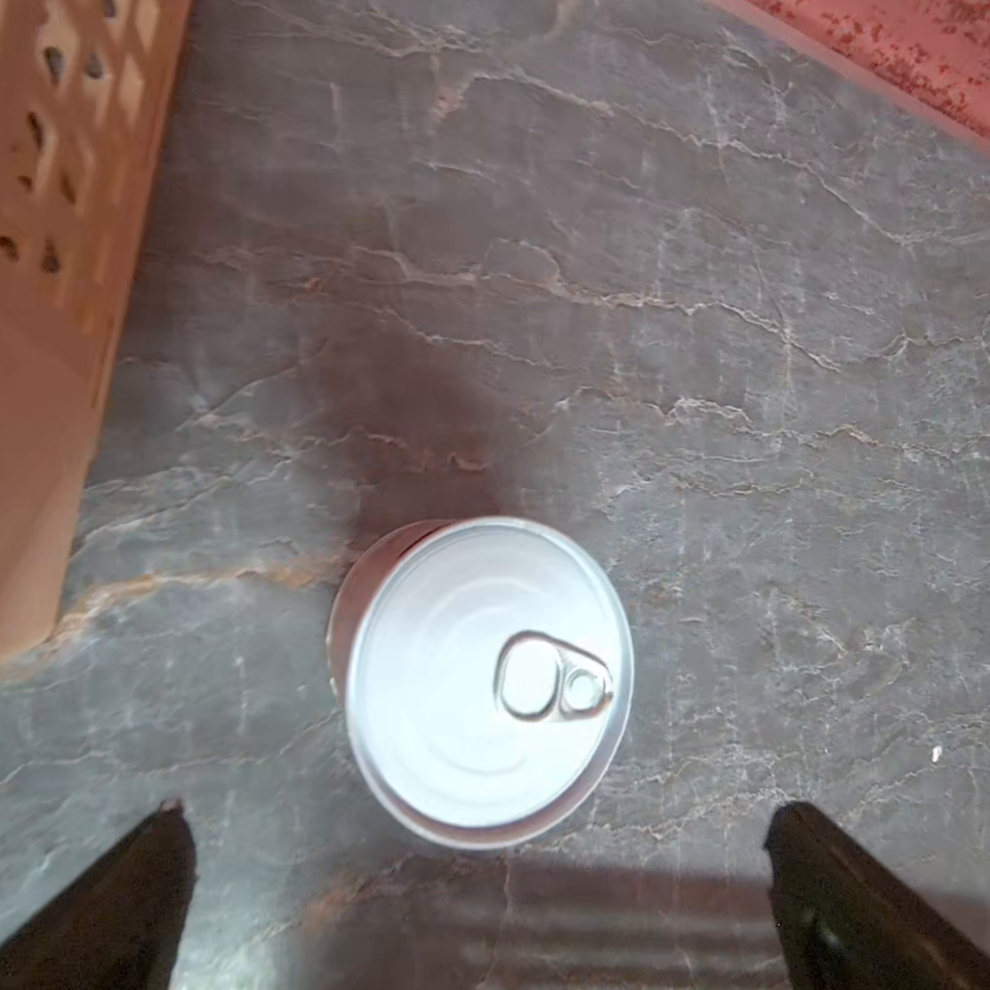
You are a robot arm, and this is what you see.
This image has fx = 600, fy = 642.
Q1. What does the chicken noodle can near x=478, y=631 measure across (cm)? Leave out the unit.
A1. 7.7

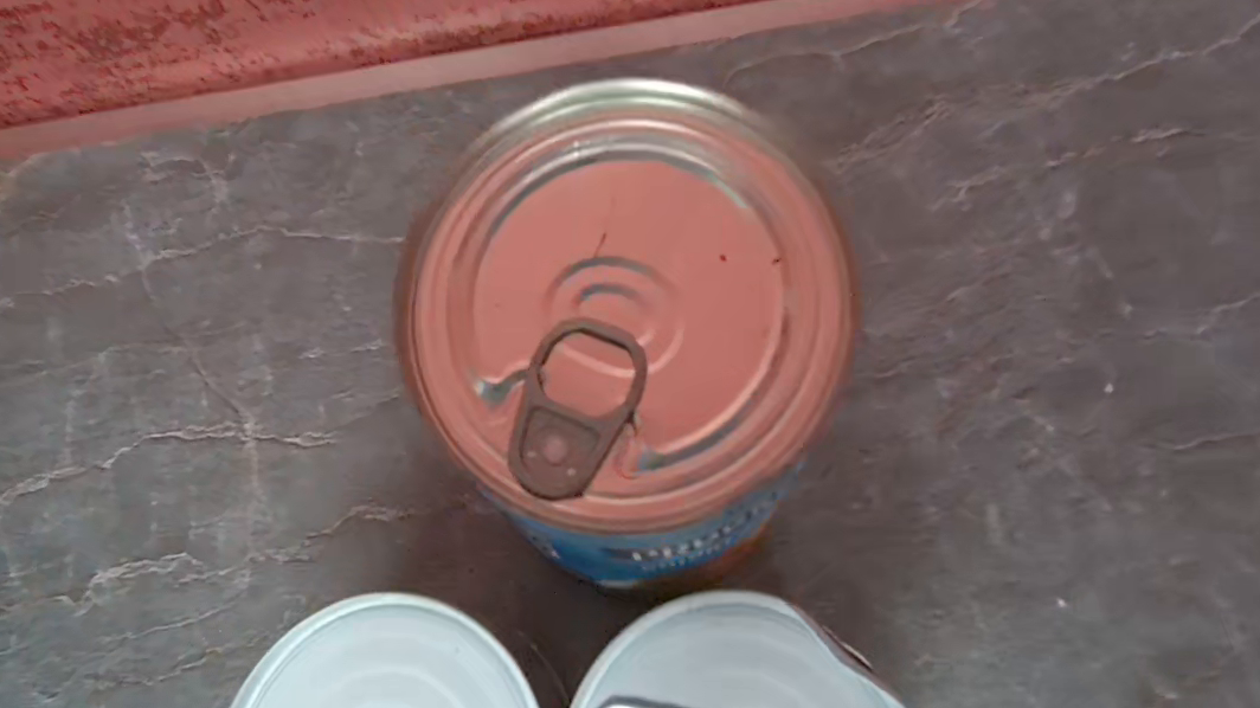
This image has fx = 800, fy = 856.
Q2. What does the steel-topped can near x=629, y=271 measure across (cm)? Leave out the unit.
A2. 8.2

